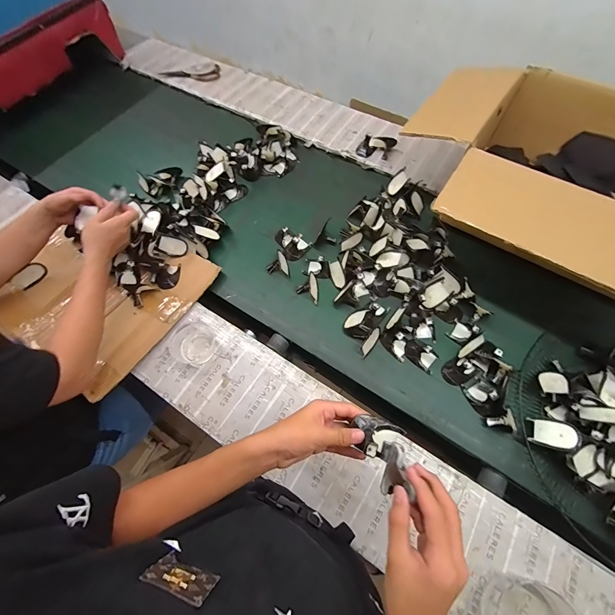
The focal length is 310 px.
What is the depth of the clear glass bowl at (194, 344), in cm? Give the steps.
Opposite edges: (172, 344), (217, 344)
Real span ~ 9.2 cm
Span in pixels = 217 - 172 = 45 px
Distance from the camera = focal length * real span / span in pixels = 310 * 9.2 / 45 = 63.4 cm
